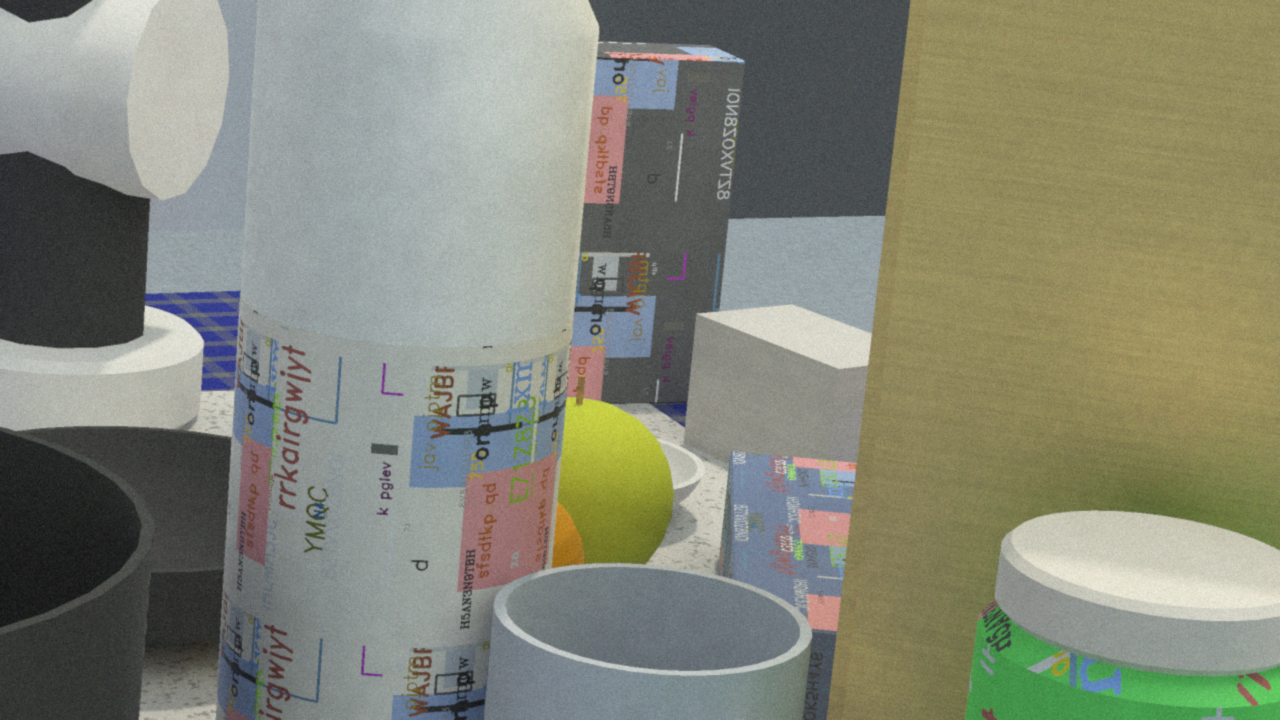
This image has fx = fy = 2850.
1. Work out which of the box located at column 653, row 216 and the spot at column 1071, row 476 is closer to the camera. Answer in a sentence.
It looks like the spot at column 1071, row 476 is nearer.
2. Distance between the box located at column 653, row 216 and the spot at column 891, row 523 please
Tell me briefly.
0.547 m
3. What's the range from the camera to the spot at column 574, row 697? Answer in a sentence.
I'd say 0.694 m.
4. camera distance: the spot at column 44, row 73 less than the spot at column 891, row 523? True or false?
false
5. Which is the more faraway one, the spot at column 213, row 39 or the spot at column 899, row 180? Answer in a sentence.
The spot at column 213, row 39 is more distant.
